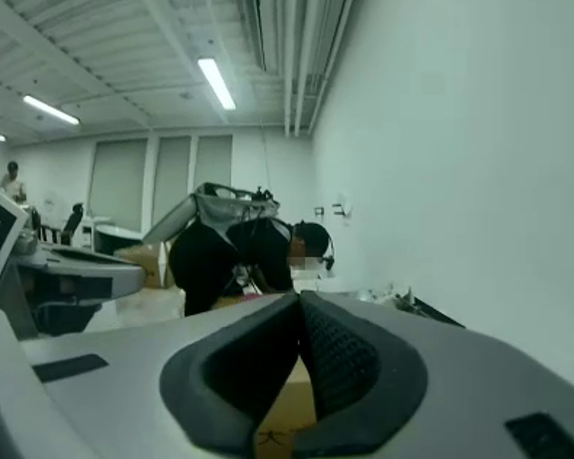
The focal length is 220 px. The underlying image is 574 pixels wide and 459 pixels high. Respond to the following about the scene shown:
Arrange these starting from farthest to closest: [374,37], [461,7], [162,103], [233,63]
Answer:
[162,103] > [233,63] > [374,37] > [461,7]

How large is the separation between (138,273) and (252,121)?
4044 millimetres

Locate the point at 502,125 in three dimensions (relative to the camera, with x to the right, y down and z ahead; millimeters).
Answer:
(520, -225, 348)

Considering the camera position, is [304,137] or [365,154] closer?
[365,154]

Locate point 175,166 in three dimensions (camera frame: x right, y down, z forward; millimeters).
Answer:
(-2083, -1095, 3724)

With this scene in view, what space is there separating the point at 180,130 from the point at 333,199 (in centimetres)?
321.5

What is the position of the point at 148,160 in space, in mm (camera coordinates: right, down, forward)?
(-2599, -1184, 3622)

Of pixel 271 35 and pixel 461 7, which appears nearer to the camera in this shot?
pixel 461 7

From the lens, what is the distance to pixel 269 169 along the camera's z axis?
3788mm

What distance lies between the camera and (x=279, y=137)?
3.772m

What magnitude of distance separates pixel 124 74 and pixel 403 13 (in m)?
3.187

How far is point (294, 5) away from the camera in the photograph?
1038 millimetres

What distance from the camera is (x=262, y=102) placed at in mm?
3113

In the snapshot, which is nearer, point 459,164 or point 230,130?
point 459,164

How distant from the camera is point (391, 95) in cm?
86.6

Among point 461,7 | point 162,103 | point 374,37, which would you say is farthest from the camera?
point 162,103

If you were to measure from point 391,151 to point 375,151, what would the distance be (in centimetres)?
20.5

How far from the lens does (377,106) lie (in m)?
1.050

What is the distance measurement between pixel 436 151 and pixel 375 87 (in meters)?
0.671

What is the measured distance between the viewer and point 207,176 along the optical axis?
3776 mm

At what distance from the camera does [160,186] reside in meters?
3.721

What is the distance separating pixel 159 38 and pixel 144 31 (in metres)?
0.171

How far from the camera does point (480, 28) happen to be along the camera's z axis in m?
0.294
